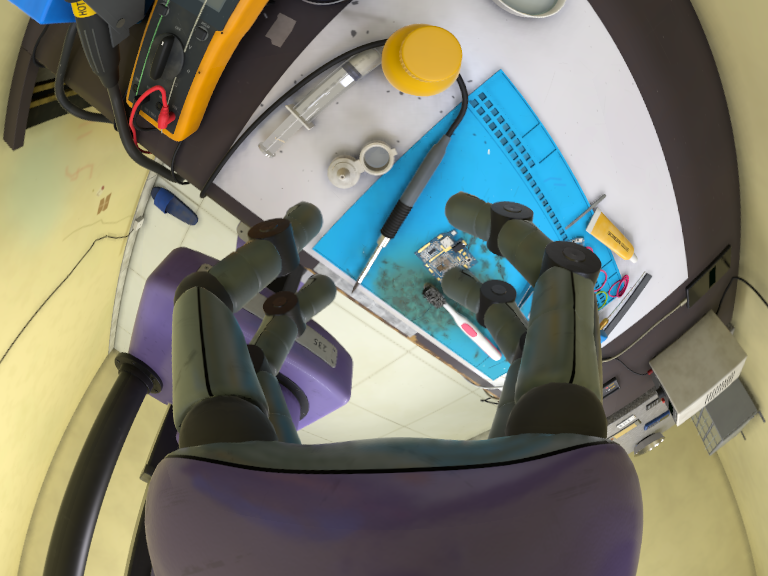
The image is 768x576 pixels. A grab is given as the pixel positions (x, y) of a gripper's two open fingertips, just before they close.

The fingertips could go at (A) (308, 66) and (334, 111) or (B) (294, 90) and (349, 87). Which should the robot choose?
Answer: A

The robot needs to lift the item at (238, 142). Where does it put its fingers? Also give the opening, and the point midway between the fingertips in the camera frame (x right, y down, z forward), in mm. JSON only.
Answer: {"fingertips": [[260, 99], [297, 148]], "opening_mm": 58, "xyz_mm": [-94, -147, 238]}

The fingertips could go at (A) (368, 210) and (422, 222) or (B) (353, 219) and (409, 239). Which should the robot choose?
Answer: A

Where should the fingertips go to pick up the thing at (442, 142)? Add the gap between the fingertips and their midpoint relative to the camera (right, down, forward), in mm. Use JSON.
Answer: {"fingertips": [[389, 188], [425, 203]], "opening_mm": 38, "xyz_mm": [22, -88, 285]}

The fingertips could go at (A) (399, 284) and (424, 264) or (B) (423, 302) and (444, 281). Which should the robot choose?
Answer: B

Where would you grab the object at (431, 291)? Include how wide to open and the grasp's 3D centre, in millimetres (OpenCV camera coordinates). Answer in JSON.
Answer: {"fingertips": [[420, 301], [445, 282]], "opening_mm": 38, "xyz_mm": [57, 5, 355]}

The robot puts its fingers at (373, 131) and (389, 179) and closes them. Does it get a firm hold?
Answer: Yes

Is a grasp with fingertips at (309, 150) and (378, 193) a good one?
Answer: Yes

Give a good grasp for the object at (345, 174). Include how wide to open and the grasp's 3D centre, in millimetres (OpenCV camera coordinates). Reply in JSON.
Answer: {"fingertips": [[321, 184], [403, 140]], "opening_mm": 87, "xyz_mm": [-21, -114, 263]}

